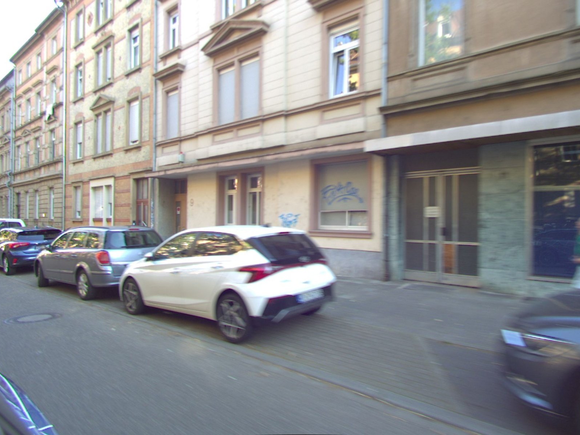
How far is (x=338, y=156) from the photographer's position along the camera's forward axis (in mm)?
9767

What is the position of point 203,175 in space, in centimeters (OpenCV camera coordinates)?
(-327, -155, 1392)

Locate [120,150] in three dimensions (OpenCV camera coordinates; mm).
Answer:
(-8441, -3243, 18375)

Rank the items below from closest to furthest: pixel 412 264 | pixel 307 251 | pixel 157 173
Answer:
pixel 307 251 → pixel 412 264 → pixel 157 173

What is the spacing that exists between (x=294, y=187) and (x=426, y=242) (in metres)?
4.15

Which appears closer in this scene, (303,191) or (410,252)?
(410,252)

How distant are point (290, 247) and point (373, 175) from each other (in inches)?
192

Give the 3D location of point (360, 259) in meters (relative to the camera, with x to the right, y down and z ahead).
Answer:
(1.79, 1.04, 9.13)

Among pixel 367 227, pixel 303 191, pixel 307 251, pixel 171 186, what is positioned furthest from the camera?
pixel 171 186

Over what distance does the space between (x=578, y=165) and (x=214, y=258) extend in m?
11.1

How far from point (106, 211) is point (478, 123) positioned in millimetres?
18520

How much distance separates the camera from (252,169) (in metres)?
12.1

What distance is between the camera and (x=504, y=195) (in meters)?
7.13

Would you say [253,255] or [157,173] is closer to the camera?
[253,255]

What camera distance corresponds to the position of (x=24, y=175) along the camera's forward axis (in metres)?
29.1

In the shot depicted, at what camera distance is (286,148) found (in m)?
11.0

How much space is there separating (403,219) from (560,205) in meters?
3.18

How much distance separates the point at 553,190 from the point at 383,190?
136 inches

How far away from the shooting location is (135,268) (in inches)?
277

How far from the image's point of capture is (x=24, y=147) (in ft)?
96.8

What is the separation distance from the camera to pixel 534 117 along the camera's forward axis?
6.09 metres

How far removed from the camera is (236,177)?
12625mm

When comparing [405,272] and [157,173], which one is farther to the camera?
[157,173]
